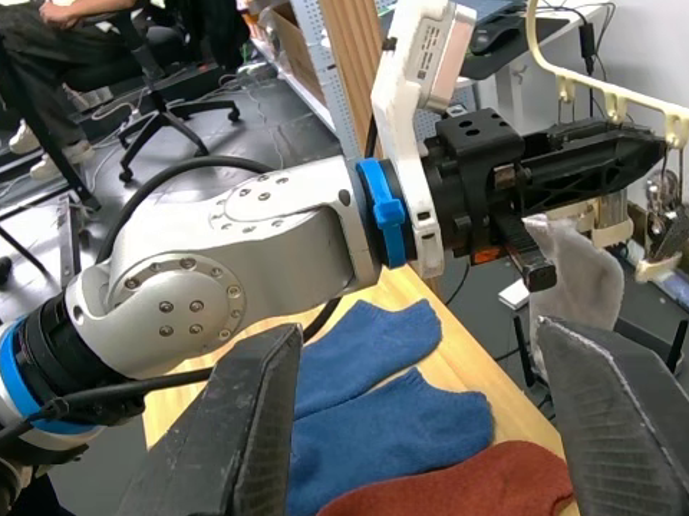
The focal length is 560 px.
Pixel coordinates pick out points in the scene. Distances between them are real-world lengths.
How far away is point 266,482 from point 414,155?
0.184 meters

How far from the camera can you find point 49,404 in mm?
246

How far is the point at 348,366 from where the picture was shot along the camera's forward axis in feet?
1.597

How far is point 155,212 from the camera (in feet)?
0.800

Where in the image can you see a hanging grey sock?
[576, 283]

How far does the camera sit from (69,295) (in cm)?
24.5

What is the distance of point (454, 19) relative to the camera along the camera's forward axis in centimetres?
21.9

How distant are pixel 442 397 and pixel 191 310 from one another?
10.32 inches

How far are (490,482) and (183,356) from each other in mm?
235

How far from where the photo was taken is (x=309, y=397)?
0.471 m

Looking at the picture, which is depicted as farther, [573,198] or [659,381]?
[573,198]

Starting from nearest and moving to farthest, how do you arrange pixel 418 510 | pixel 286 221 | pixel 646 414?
pixel 646 414 → pixel 286 221 → pixel 418 510

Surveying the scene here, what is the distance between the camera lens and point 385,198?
0.761 ft

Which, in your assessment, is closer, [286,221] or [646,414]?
[646,414]

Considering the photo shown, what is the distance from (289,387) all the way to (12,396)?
21.9 cm

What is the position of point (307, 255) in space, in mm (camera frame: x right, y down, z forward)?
(-14, 0, 230)

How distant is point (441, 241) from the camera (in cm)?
24.1

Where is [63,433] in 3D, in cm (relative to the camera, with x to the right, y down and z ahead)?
(-13.3, 8.4, 26.7)
